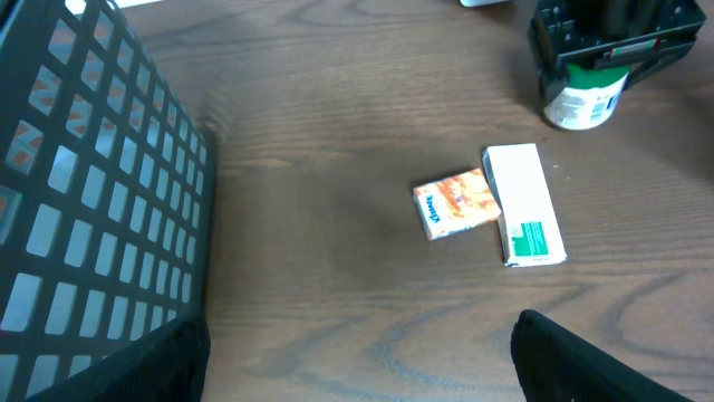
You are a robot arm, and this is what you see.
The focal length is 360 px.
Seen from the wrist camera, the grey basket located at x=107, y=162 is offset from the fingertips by 17cm to the left.
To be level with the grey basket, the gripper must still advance 15cm.
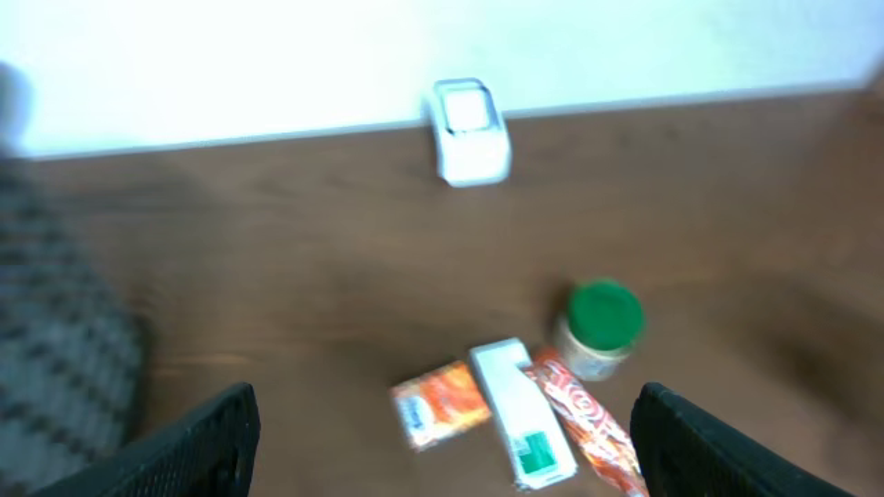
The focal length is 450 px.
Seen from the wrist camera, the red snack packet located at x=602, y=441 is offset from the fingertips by 14cm to the right.
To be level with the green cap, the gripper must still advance 27cm.
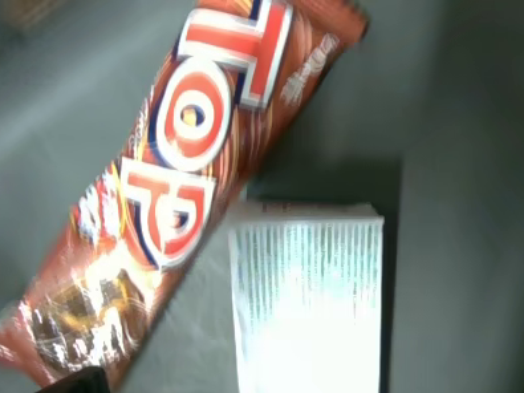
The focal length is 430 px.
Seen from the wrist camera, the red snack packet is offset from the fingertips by 2cm to the left.
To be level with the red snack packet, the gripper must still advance 8cm.
